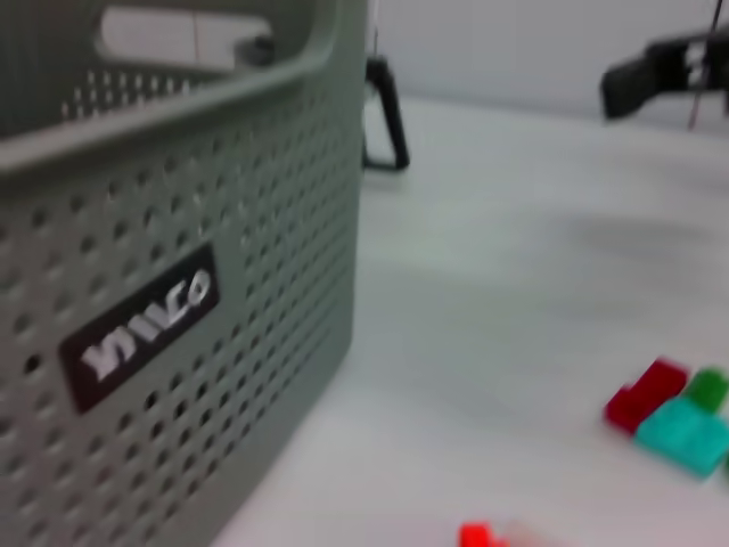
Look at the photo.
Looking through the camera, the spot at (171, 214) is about 7.1 inches away.
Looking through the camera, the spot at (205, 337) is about 8.1 inches away.
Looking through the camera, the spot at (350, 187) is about 11.7 inches away.
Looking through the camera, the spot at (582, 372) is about 13.6 inches away.
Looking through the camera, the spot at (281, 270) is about 9.7 inches away.
